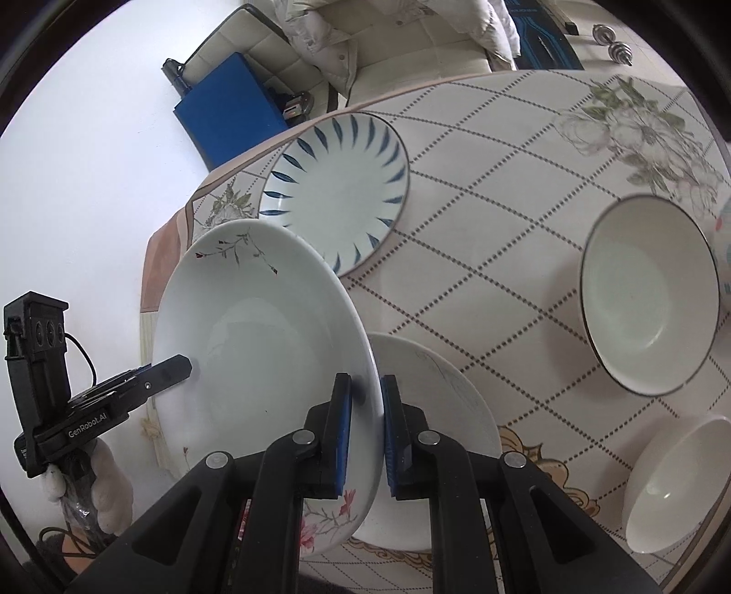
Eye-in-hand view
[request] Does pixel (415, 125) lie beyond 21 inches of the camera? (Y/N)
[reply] N
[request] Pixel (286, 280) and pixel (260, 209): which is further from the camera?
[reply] pixel (260, 209)
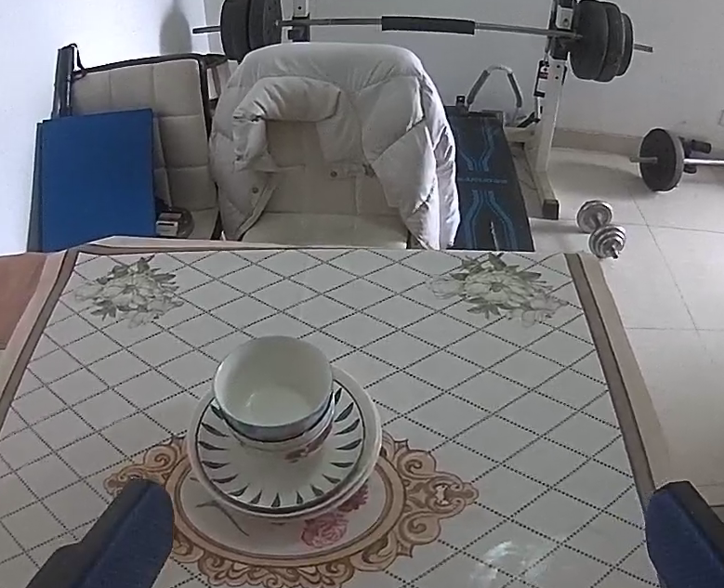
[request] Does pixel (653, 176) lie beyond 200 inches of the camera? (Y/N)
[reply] N
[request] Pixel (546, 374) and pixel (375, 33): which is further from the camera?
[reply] pixel (375, 33)
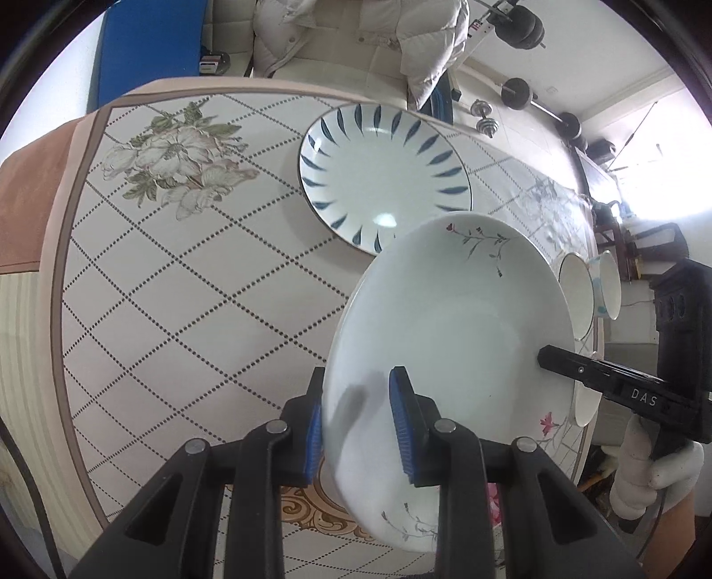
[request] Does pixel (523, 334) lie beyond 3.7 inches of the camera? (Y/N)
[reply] Y
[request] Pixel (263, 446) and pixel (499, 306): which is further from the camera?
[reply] pixel (499, 306)
